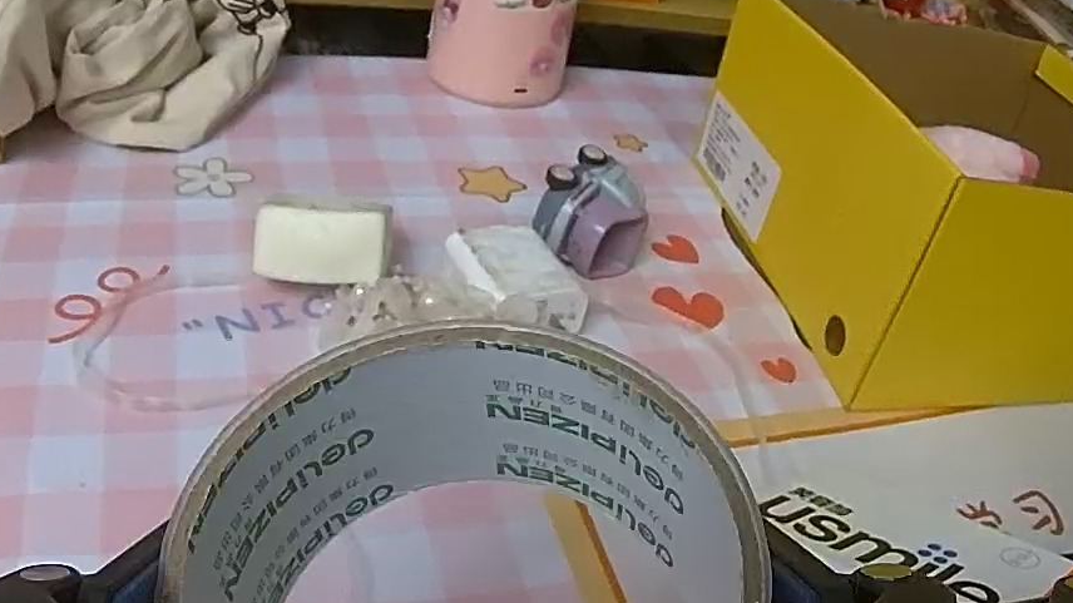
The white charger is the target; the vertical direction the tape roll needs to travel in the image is up.
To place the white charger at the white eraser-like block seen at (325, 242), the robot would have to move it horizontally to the left in the image.
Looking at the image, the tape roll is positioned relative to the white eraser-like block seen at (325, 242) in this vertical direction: down.
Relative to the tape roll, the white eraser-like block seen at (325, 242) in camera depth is farther.
